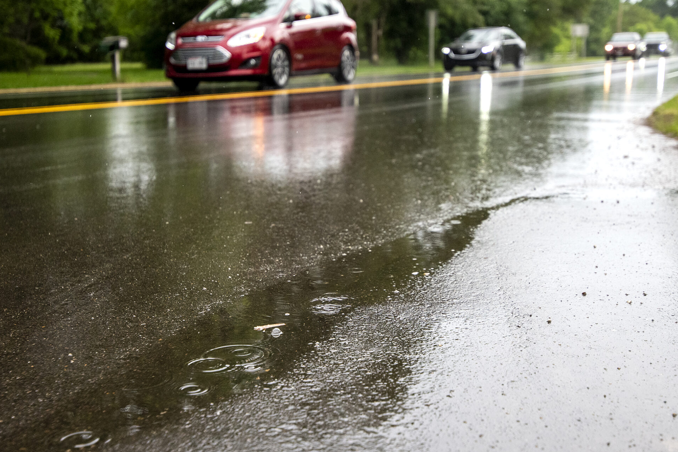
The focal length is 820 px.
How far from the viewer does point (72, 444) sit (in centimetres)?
233

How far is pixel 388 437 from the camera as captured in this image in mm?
2363

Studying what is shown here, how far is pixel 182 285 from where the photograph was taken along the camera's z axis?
12.5 feet

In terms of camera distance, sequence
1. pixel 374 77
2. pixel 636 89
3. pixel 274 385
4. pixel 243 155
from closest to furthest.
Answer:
pixel 274 385, pixel 243 155, pixel 636 89, pixel 374 77

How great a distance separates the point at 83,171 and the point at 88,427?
470 centimetres

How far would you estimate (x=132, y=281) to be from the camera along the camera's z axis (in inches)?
153

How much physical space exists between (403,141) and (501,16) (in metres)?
49.3

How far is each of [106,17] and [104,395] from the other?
69.4 m

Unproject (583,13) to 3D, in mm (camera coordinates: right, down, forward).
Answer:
(20558, -17860, 68239)

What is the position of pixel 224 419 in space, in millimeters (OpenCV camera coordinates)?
(-343, 583, 2470)

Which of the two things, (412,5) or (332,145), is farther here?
(412,5)

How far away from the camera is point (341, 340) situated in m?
3.14

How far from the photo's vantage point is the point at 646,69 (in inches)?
1270

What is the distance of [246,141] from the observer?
8.81 meters

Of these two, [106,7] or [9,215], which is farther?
[106,7]

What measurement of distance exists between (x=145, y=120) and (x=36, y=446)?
8641 millimetres

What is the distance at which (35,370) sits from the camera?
2.86 meters

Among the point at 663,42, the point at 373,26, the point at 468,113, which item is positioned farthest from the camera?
the point at 663,42

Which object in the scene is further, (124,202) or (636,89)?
(636,89)

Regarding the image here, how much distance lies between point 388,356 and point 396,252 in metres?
1.50

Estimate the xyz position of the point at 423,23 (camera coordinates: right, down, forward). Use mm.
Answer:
(4922, -11734, 47213)

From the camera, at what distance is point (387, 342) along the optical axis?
10.2 ft

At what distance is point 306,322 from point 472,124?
7.85 m
